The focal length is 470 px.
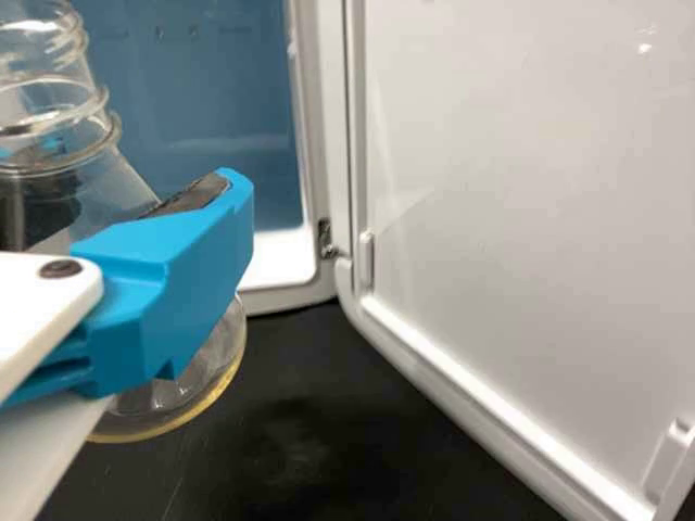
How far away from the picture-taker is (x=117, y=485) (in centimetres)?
25.2

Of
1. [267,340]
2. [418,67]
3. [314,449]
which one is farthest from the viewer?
[267,340]

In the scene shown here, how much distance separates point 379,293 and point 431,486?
0.369ft

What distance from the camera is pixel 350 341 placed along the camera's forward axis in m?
0.344

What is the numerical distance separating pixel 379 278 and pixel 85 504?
0.197m

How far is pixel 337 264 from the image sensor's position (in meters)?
0.329

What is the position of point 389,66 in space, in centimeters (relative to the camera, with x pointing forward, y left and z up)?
(22.2, -1.9, 9.0)

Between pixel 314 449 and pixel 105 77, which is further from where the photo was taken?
pixel 105 77

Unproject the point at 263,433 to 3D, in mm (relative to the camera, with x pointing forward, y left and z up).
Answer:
(277, 49, -102)

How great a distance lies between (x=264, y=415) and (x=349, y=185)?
5.87 inches

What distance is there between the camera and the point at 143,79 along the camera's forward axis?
1.324 feet

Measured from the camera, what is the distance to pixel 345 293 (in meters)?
0.328

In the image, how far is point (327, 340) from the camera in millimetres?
347

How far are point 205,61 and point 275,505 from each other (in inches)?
13.54

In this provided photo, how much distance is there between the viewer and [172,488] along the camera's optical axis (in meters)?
0.248

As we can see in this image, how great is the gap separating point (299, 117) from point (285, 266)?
128mm

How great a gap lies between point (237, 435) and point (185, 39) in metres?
0.314

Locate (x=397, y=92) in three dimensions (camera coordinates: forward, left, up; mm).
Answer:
(224, -23, 79)

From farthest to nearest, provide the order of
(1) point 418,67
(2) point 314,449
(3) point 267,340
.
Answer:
(3) point 267,340, (2) point 314,449, (1) point 418,67

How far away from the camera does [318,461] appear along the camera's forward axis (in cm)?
25.8

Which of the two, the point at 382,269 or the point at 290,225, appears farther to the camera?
the point at 290,225

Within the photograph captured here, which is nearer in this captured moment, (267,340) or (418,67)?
(418,67)

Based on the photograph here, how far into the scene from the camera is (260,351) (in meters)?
0.343
